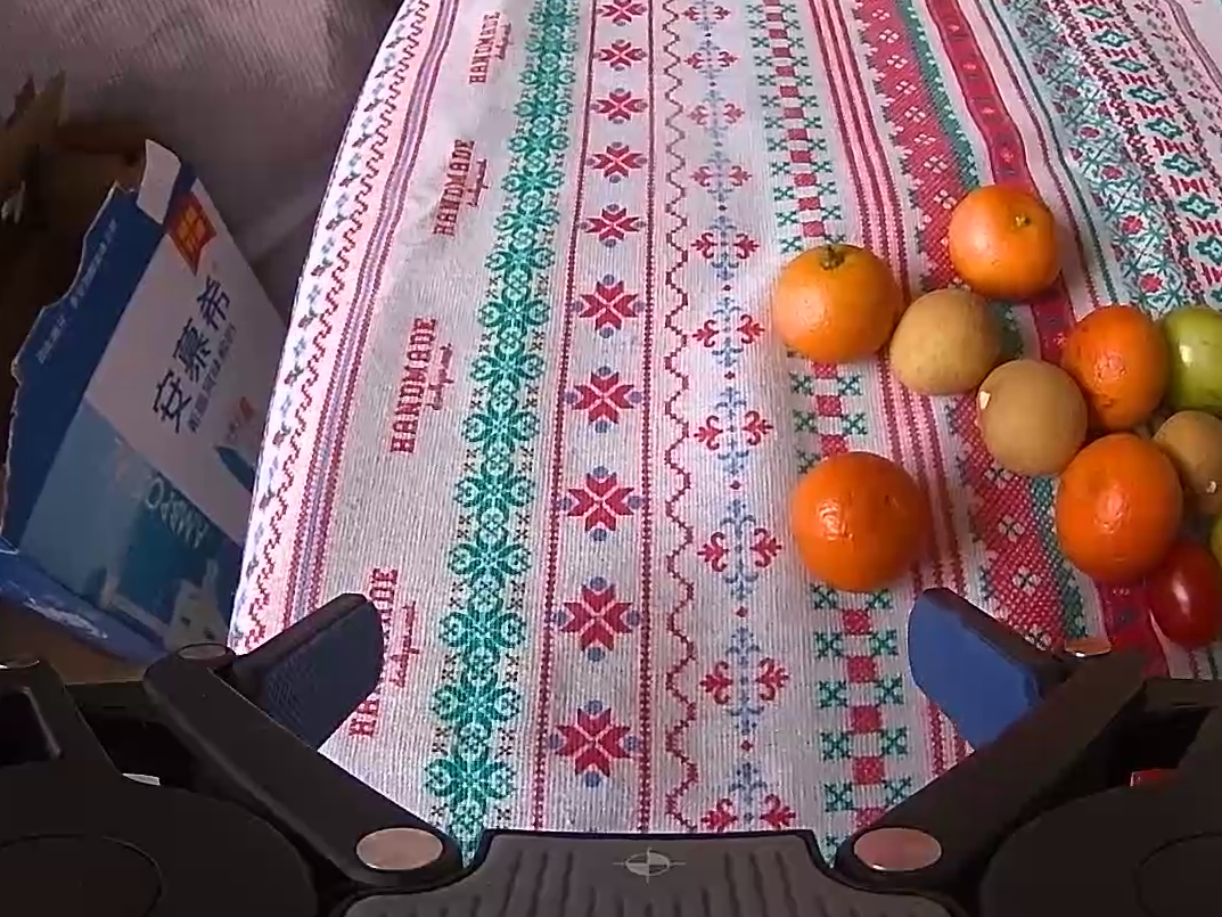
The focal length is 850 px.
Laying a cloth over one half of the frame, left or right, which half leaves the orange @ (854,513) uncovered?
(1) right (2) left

2

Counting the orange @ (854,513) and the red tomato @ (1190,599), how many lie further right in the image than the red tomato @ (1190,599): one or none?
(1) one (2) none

2

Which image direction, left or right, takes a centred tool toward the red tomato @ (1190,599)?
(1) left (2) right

2

